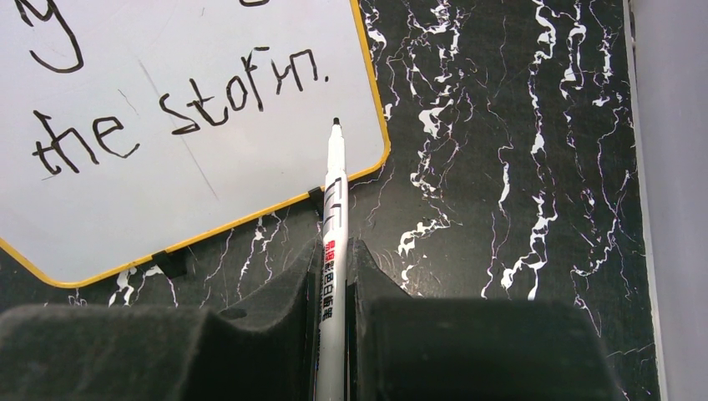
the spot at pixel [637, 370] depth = 33.3 centimetres
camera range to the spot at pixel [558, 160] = 40.4 centimetres
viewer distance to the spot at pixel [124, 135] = 28.2 centimetres
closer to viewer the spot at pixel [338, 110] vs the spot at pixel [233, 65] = the spot at pixel [233, 65]
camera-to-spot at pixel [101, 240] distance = 32.2 centimetres
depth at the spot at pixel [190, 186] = 32.0 centimetres
